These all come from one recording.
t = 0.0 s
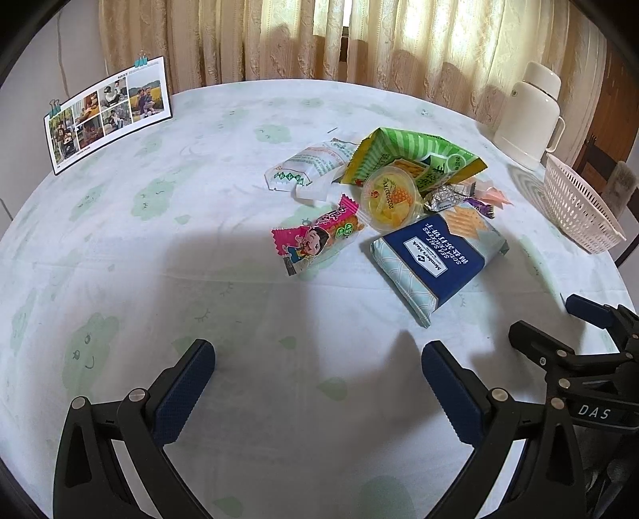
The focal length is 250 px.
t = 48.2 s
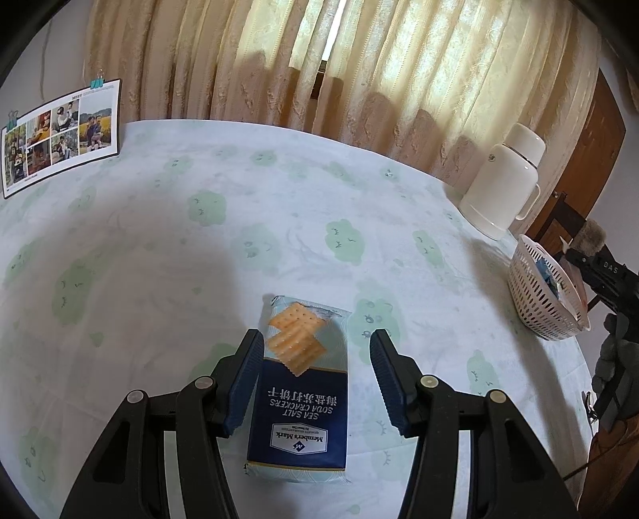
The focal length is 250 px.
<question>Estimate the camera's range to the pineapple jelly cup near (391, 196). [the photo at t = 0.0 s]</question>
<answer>15.8 cm</answer>
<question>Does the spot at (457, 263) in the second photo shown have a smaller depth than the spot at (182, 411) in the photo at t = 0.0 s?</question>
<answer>no</answer>
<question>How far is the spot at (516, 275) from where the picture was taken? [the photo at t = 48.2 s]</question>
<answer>27.1 cm</answer>
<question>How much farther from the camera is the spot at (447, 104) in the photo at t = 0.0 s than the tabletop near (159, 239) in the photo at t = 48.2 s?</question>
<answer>56.2 cm</answer>
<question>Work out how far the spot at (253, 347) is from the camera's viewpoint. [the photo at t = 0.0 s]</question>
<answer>11.7 cm</answer>
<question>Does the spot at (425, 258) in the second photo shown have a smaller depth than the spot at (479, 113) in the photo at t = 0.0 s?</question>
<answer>yes</answer>
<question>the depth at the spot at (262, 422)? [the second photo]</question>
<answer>10.4 cm</answer>
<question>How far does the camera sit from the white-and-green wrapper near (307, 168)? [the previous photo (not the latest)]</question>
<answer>17.9 cm</answer>
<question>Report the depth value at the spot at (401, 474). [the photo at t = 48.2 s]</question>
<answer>11.2 cm</answer>
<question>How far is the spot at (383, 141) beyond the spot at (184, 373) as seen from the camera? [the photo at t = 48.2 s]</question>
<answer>70.9 cm</answer>
